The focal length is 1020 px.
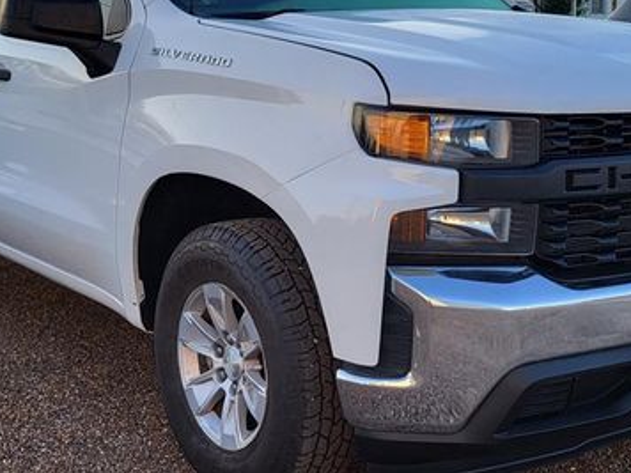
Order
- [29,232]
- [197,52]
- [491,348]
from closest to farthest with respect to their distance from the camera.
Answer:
[491,348]
[197,52]
[29,232]

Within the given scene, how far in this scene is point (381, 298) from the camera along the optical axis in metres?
2.49

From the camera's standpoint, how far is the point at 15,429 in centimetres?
366

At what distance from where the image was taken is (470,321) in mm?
2426

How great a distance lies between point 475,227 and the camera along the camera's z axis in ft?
8.11

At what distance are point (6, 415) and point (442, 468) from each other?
73.0 inches

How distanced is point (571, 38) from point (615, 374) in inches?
39.5

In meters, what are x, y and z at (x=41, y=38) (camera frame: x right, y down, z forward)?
(-0.93, -0.67, 3.41)

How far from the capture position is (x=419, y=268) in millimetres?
2477

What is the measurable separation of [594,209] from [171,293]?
1.31 metres

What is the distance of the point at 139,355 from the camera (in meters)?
4.44

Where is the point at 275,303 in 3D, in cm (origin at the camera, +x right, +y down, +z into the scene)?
(-11, 18, 273)

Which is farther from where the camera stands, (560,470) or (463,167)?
(560,470)

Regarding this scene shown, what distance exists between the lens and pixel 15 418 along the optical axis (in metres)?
3.75

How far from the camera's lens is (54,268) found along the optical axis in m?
3.86

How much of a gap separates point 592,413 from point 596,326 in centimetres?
26

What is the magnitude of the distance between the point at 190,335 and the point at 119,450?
1.99 feet

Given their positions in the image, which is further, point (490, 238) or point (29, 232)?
point (29, 232)

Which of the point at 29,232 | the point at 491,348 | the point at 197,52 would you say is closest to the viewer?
the point at 491,348

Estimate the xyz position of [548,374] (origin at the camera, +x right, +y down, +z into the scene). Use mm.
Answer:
(556, 328, 2461)

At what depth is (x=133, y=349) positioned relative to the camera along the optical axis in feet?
14.8

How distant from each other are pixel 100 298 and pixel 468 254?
1.62 meters
